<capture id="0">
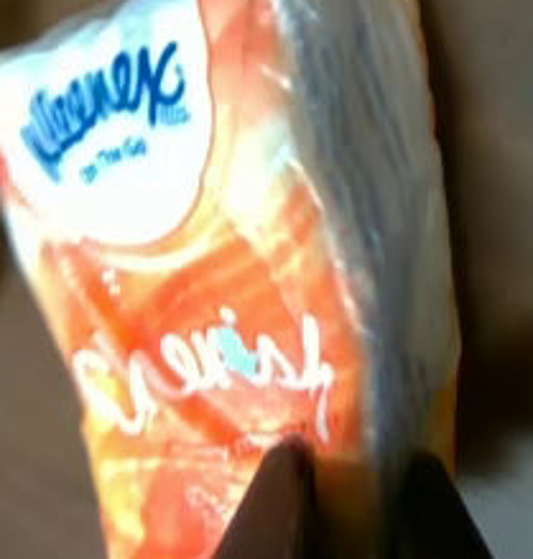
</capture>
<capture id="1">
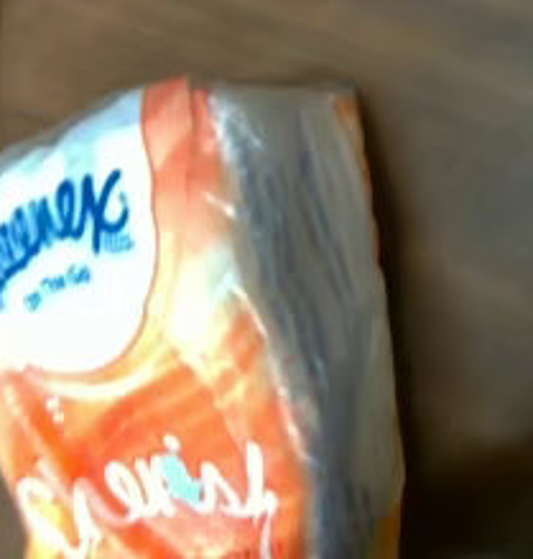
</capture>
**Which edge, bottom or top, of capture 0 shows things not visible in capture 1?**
Bottom

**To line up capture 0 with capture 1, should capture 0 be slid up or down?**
Down

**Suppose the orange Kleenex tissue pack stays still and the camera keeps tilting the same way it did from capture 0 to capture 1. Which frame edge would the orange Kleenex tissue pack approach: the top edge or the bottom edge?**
The bottom edge

